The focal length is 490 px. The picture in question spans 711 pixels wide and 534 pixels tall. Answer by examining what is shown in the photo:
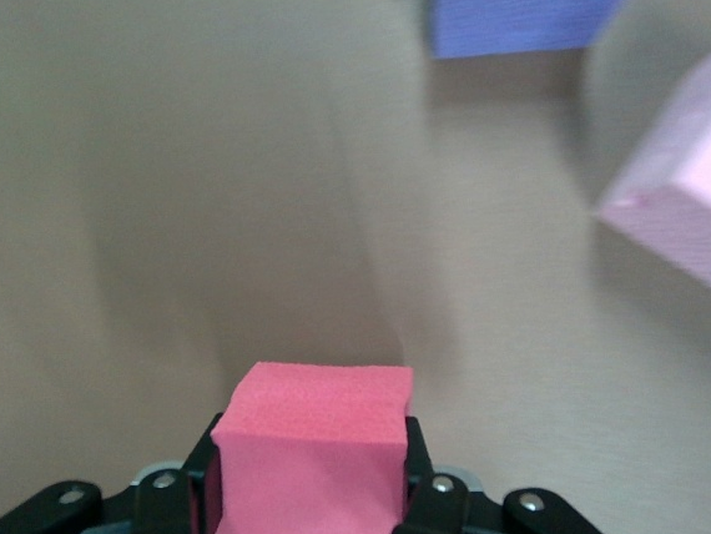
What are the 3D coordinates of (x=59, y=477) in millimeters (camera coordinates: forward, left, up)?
(212, 133, -95)

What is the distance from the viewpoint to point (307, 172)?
0.652 feet

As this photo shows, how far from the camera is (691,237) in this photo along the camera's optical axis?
15.0cm

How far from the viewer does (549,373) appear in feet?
0.60

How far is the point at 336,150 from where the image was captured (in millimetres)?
197

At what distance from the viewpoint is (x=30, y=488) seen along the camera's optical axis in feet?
0.70

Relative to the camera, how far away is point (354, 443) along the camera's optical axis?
0.12 m

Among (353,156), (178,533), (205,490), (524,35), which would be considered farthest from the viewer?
(353,156)

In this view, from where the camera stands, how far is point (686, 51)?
0.18 meters

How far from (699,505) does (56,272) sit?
0.27 meters

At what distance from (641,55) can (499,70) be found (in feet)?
0.17

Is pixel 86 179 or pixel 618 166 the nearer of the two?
pixel 618 166

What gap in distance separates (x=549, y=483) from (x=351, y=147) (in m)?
0.15

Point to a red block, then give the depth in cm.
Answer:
(308, 462), 12.7 cm

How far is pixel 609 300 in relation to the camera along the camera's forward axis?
180mm

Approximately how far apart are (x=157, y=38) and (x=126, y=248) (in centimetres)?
9.4

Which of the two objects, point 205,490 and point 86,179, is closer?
point 205,490

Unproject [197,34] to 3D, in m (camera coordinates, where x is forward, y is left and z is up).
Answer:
(0.208, 0.068, 0.101)
